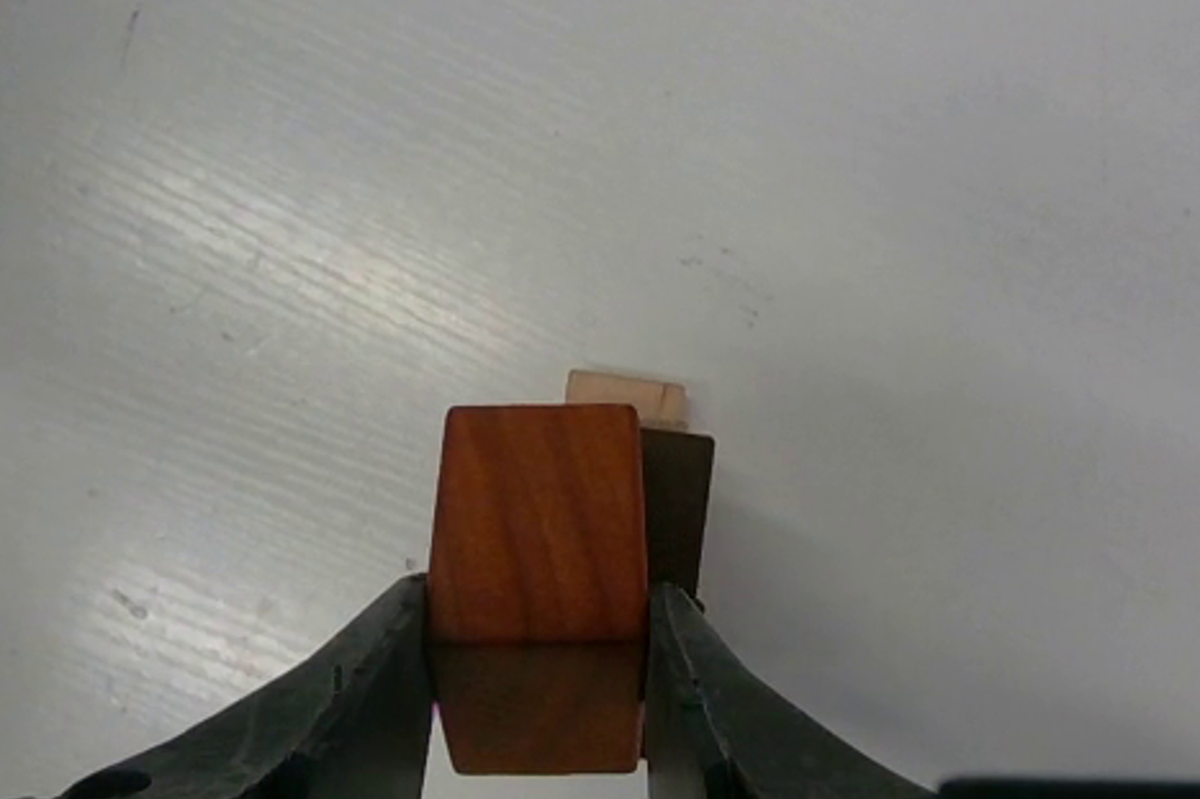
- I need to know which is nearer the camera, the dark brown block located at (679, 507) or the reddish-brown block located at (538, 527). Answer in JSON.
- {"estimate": "reddish-brown block"}
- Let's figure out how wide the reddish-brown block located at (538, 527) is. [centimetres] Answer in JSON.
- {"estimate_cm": 3.0}
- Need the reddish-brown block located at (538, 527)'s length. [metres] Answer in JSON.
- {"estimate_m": 0.058}
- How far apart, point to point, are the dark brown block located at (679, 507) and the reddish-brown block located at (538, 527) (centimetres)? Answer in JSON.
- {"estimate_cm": 5.0}
